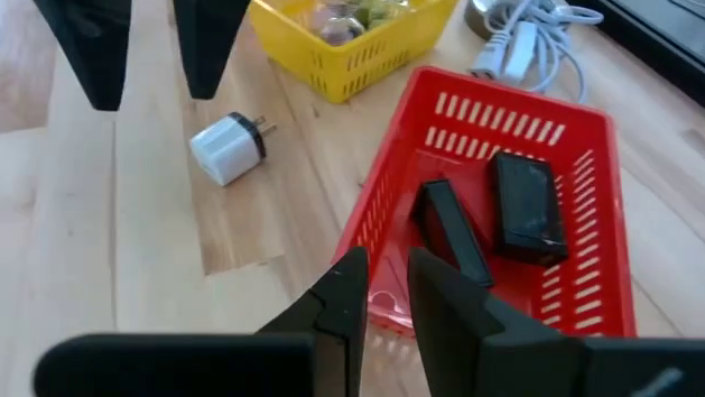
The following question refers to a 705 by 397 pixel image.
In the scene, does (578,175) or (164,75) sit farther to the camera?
(164,75)

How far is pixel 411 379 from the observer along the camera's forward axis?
0.169 m

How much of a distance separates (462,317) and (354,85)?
23.0cm

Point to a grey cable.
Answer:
(532, 46)

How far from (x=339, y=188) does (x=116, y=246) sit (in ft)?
0.427

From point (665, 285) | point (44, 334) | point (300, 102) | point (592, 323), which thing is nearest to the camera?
point (592, 323)

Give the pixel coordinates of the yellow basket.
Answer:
(348, 42)

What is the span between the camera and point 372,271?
0.189m

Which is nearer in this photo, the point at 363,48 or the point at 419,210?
the point at 419,210

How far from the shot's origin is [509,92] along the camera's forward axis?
0.205m

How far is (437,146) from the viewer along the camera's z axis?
241mm

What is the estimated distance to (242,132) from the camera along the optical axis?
21.7 centimetres

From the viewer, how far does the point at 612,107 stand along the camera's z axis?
29.5 centimetres

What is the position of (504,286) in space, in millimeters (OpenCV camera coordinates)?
(82, 47, 194)

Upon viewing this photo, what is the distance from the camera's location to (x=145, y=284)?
0.188m

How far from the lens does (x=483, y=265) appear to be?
16.6 cm

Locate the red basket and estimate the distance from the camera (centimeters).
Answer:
[577, 142], 20.5 centimeters

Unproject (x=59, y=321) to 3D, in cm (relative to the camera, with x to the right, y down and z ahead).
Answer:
(-14.2, 6.0, 17.5)

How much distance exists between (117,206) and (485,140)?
22.8 cm

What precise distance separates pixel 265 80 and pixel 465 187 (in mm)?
179
